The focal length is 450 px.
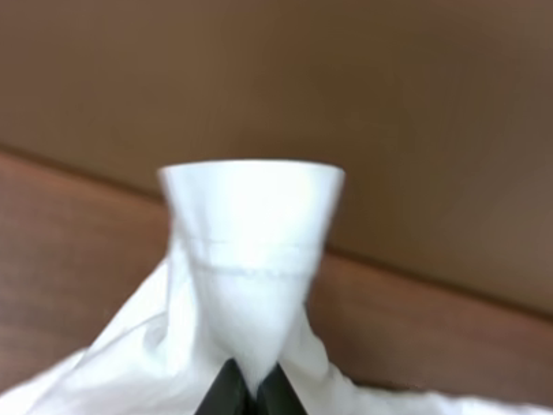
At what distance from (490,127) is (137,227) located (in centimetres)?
21.2

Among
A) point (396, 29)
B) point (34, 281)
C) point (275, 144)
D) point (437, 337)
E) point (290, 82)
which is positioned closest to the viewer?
point (396, 29)

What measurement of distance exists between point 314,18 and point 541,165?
0.425ft

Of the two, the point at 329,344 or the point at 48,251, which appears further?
the point at 329,344

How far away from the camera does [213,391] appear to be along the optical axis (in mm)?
76

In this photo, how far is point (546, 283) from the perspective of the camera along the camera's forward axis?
32.2 centimetres

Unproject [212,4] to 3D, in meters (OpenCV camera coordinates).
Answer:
(-0.025, -0.078, 0.172)

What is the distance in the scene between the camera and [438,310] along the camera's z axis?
0.339 metres

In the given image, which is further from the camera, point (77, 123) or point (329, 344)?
point (329, 344)

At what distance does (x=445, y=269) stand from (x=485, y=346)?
7.1 centimetres

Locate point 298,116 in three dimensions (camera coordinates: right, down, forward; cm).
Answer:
(1.0, -4.3, 21.3)

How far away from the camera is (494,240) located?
10.99 inches

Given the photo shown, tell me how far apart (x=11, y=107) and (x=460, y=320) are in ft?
1.108

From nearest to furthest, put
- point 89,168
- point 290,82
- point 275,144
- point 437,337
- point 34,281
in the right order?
point 290,82 → point 275,144 → point 34,281 → point 89,168 → point 437,337

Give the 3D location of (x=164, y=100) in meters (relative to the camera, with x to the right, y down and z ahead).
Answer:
(-0.056, -0.053, 0.221)

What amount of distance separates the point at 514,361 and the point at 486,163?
0.674 feet

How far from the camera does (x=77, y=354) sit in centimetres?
24.7

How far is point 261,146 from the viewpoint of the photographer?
23.8cm

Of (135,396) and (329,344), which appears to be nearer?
(135,396)

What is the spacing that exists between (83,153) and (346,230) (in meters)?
0.175

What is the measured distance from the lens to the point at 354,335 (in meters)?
0.309

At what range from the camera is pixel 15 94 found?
235mm

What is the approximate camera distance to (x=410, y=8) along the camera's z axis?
15.8 centimetres
